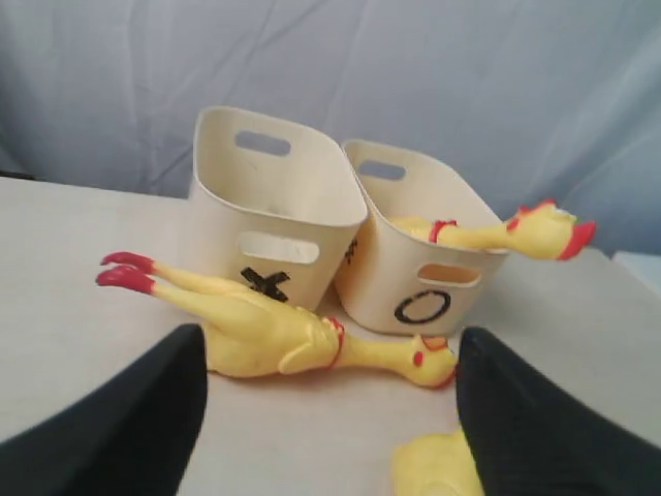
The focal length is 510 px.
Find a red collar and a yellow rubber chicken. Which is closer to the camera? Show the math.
Red collar: pixel (334, 320), depth ~ 50.5 cm
Yellow rubber chicken: pixel (258, 336), depth ~ 44.0 cm
Comparison: 44.0 < 50.5
Closer: yellow rubber chicken
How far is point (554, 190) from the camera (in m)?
1.088
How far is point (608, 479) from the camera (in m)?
0.062
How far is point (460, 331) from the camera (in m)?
0.665
